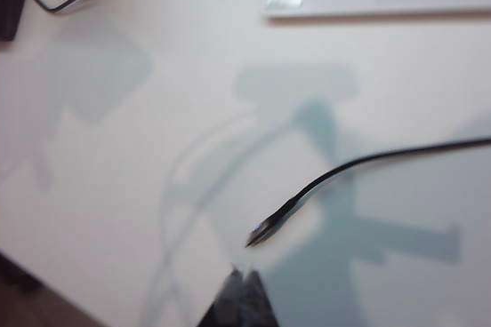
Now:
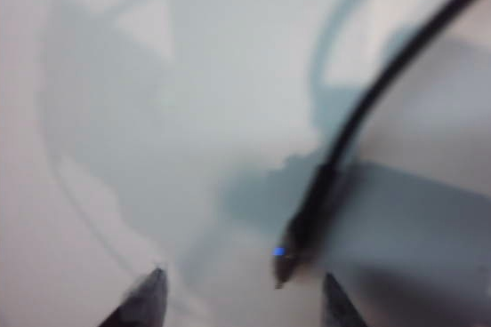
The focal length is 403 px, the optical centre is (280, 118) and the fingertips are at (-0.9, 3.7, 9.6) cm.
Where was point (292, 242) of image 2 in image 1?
[265, 224]
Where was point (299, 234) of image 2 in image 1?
[271, 221]
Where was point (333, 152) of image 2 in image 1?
[300, 192]
